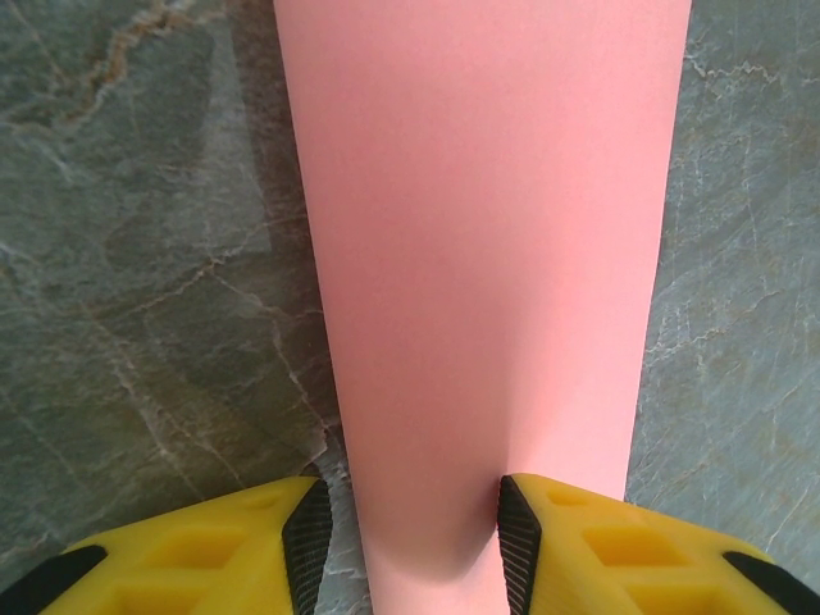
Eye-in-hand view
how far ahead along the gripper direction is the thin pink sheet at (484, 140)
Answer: About 0.011 m.
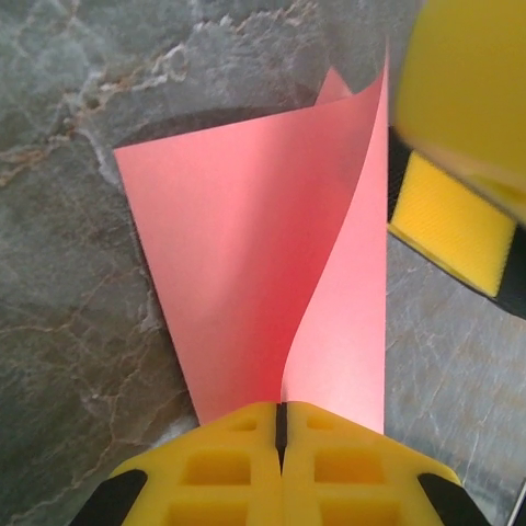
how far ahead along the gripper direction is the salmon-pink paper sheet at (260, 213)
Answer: About 0.023 m.
